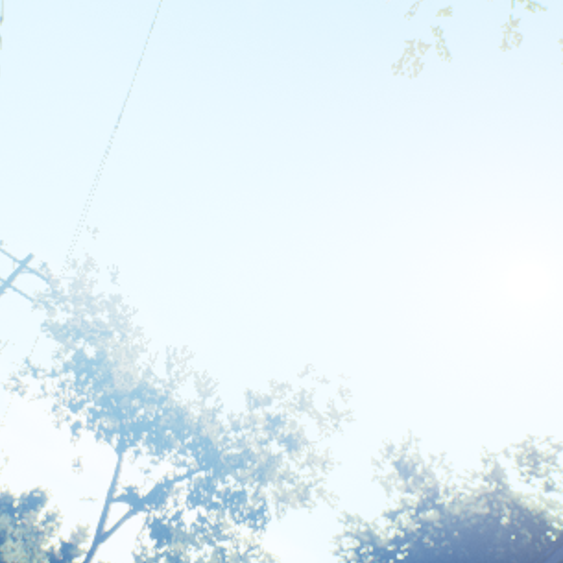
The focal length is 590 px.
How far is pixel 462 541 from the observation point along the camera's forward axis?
41.0 metres

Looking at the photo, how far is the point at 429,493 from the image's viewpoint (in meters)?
43.0

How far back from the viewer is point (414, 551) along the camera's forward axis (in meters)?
40.1

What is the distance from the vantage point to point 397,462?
4439cm

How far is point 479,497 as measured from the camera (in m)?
42.4

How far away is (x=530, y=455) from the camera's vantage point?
4261 centimetres

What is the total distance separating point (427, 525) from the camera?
41.0 metres

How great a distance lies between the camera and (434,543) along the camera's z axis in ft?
137

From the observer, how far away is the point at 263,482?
2590 centimetres
